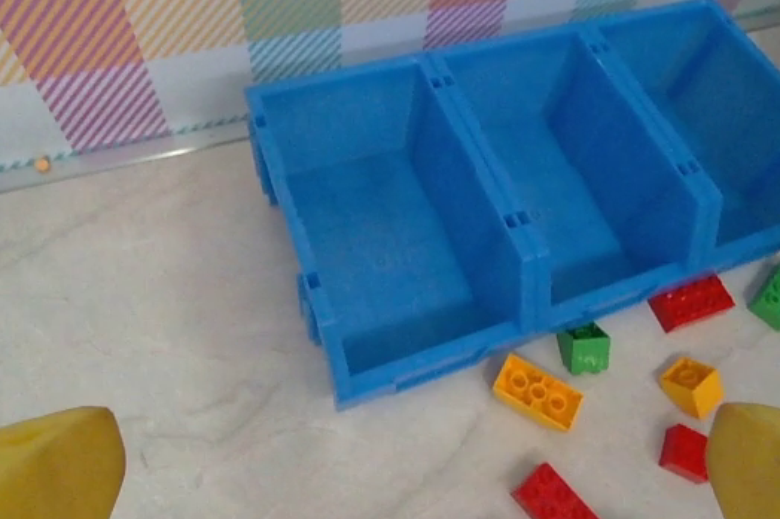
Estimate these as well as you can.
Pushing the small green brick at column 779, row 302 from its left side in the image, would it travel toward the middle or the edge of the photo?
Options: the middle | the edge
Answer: the edge
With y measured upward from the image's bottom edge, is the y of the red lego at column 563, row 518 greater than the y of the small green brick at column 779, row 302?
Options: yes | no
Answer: no
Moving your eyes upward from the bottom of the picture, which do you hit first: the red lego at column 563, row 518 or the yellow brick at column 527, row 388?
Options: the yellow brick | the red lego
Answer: the red lego
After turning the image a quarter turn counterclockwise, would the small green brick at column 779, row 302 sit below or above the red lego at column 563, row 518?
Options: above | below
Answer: above
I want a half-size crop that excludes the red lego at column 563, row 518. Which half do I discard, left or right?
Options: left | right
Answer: right
